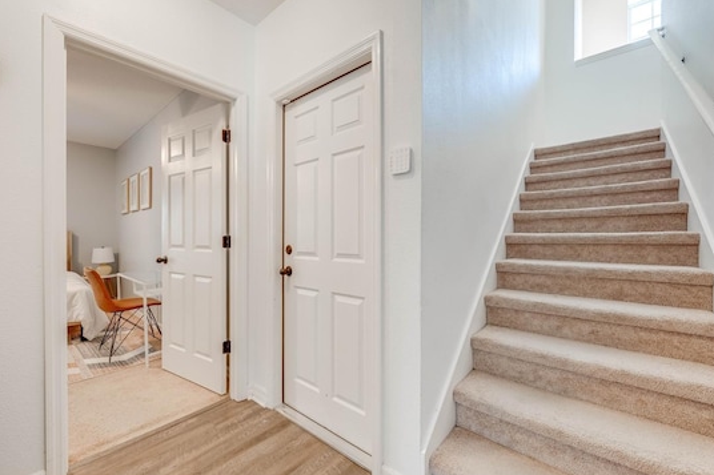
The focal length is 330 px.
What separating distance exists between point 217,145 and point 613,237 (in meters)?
2.58

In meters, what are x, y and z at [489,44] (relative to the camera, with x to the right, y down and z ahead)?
(0.83, -1.21, 2.07)

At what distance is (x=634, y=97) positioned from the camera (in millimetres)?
3648

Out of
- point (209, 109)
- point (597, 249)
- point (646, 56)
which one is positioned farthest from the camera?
point (646, 56)

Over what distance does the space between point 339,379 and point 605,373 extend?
121 centimetres

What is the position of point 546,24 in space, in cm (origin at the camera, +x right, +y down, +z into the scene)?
(234, -263, 406)

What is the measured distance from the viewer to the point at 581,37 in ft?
14.5

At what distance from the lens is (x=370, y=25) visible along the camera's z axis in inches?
61.4

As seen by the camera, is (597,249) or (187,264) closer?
(597,249)

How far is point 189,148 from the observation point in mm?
2579

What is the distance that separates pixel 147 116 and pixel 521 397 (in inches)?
185

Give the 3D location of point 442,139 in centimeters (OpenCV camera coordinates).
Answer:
(40, -46, 152)

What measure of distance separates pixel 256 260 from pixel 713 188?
250cm

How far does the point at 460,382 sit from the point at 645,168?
2061 millimetres

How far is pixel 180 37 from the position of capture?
194 cm

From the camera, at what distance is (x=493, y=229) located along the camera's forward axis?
6.94 feet

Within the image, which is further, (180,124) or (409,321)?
(180,124)

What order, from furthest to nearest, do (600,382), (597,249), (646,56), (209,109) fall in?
(646,56), (209,109), (597,249), (600,382)

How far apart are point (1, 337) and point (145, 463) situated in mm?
855

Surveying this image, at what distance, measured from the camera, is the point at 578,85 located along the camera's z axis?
4.02 meters

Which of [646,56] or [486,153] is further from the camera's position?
[646,56]

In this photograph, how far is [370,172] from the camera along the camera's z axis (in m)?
1.58

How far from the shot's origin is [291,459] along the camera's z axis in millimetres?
1652
